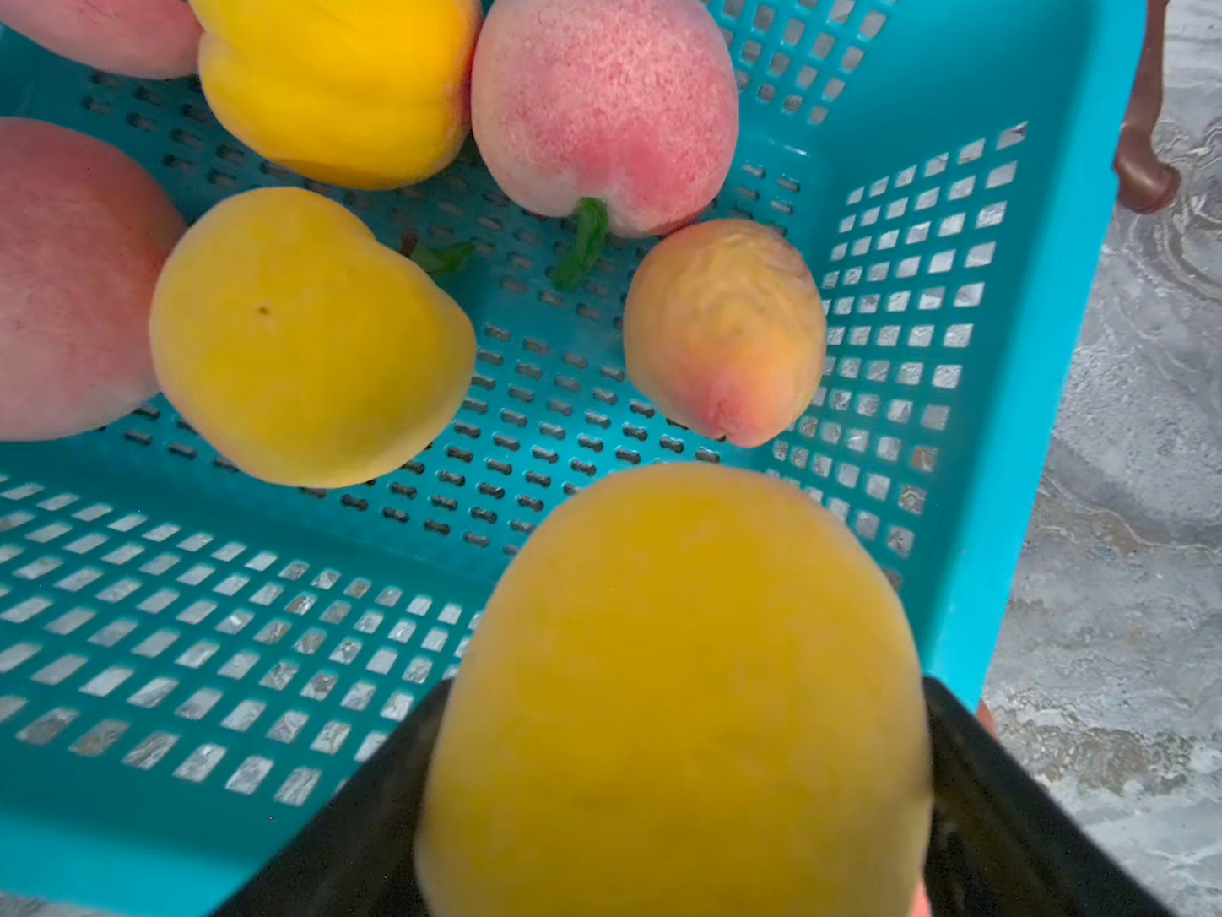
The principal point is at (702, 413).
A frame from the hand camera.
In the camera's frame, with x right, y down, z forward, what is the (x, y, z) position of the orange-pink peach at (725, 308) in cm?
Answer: 0.9, -2.3, 16.2
